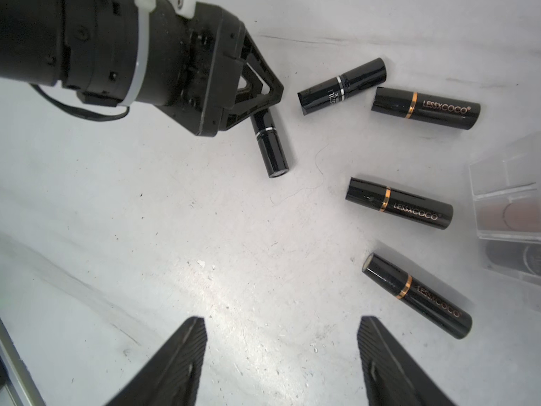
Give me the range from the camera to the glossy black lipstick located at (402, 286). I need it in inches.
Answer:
The distance from the camera to the glossy black lipstick located at (402, 286) is 7.1 in.
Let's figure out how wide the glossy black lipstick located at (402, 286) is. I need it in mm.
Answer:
The estimated width of the glossy black lipstick located at (402, 286) is 19 mm.
